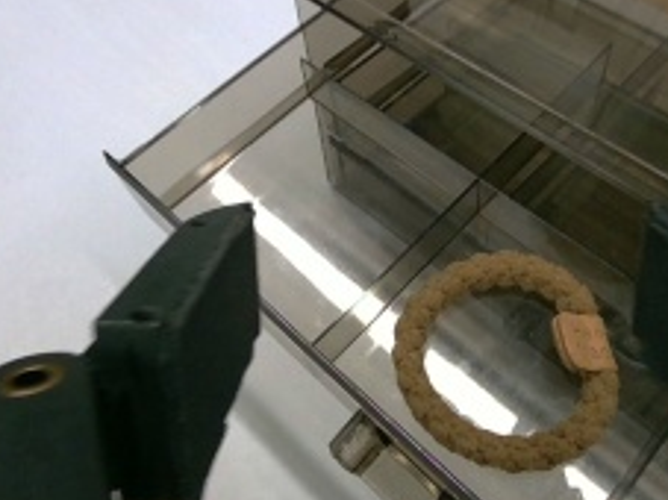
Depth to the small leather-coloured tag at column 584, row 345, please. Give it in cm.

15.2 cm

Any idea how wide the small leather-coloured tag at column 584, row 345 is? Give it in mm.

12 mm

